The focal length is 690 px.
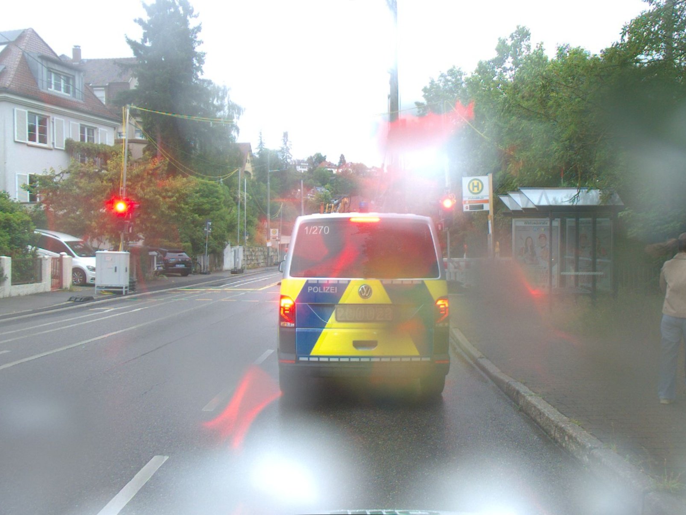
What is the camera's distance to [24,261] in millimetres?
20782

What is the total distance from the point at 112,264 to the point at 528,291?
518 inches

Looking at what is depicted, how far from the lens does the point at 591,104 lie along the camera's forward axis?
13410 millimetres

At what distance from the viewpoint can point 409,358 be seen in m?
6.97

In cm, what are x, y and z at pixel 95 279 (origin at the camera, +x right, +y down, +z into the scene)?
(-941, 80, 2642)

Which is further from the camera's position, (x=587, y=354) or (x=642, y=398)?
(x=587, y=354)

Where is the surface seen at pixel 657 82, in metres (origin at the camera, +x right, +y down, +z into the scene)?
(5.98, -3.16, 13.07)

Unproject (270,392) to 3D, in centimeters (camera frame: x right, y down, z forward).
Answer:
(-73, 131, 704)

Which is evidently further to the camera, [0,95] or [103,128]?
[103,128]

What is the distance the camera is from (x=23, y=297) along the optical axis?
2025 cm

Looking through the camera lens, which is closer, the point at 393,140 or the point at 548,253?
the point at 548,253

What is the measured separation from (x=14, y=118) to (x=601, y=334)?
1232 inches

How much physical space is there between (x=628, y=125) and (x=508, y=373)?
7.73 m

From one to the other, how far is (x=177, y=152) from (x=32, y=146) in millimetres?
11203

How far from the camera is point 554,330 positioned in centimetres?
1272

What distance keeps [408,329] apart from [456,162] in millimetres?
27577

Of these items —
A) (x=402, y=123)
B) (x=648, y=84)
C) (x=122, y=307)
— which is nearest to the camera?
(x=648, y=84)

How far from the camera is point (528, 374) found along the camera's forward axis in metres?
8.53

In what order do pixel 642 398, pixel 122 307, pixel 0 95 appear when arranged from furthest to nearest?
pixel 0 95 > pixel 122 307 > pixel 642 398

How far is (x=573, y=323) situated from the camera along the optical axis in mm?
12684

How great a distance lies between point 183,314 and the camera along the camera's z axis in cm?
1643

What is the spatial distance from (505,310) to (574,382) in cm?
902

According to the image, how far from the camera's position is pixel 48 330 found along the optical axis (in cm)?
1316
